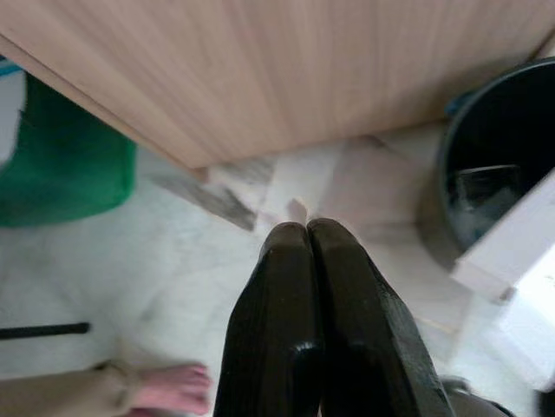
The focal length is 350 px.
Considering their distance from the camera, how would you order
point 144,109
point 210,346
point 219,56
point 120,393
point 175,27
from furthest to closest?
point 210,346, point 120,393, point 144,109, point 219,56, point 175,27

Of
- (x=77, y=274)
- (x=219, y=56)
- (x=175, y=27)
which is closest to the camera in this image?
(x=175, y=27)

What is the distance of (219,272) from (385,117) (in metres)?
0.459

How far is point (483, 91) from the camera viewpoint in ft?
1.383

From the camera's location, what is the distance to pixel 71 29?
0.322 metres

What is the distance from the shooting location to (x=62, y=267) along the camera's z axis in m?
0.866

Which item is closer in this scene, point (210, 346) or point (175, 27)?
point (175, 27)

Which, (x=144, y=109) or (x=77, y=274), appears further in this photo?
(x=77, y=274)

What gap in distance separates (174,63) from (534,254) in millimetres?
433

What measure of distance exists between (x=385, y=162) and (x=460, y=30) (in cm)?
34.2

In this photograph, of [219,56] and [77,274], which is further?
[77,274]

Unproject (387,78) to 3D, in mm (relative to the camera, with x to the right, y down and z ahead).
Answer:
(155, -183, 503)

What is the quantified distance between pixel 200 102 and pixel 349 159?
0.372 m

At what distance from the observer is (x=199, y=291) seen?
2.509 feet

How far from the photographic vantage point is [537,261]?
1.144 ft

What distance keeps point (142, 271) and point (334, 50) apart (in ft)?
2.123

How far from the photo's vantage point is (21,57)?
34.7cm

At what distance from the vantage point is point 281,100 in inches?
20.42

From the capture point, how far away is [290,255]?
0.069m

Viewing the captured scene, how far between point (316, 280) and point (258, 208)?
0.697 m

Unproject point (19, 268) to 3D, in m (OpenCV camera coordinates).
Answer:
(-0.657, 0.157, 0.887)

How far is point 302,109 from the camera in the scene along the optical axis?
558 millimetres

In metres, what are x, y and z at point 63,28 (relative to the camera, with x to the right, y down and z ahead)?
(-0.195, -0.161, 0.318)
